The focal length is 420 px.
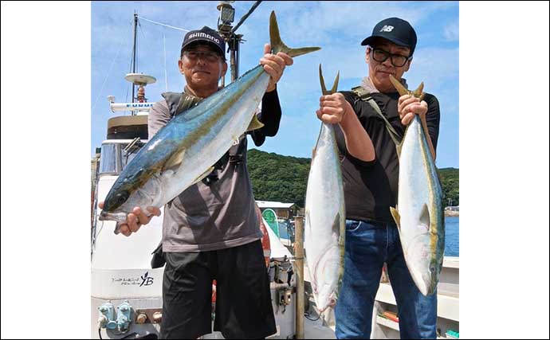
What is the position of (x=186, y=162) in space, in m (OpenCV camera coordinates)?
(-0.30, -0.02, 1.43)

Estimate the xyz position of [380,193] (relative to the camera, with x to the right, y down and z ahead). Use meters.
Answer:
(0.45, 0.10, 1.82)

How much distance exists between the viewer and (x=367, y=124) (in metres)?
1.92

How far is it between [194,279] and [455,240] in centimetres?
131

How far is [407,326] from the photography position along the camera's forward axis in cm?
188

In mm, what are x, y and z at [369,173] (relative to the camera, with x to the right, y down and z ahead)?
(412, 14, 1850)

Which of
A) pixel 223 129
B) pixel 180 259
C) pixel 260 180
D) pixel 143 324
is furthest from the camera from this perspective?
pixel 143 324

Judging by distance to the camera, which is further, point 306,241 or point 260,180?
point 260,180

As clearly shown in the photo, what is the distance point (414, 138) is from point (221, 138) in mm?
767

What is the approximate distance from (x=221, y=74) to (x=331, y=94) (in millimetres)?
539

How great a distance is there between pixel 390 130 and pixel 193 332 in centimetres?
123

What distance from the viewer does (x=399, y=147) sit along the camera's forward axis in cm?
171

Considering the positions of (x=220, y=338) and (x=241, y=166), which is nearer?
(x=241, y=166)

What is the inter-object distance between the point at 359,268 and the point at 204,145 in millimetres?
873

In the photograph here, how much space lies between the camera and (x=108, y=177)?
14.3 feet

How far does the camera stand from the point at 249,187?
6.16 ft

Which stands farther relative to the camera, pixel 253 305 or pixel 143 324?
pixel 143 324

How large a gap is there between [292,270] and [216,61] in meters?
2.16

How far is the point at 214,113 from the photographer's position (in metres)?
1.53

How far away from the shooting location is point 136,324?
2891 millimetres

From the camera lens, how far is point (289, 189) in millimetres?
2215

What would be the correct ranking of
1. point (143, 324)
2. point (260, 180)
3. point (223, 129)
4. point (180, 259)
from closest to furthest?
point (223, 129)
point (180, 259)
point (260, 180)
point (143, 324)

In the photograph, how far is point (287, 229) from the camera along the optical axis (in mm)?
3951
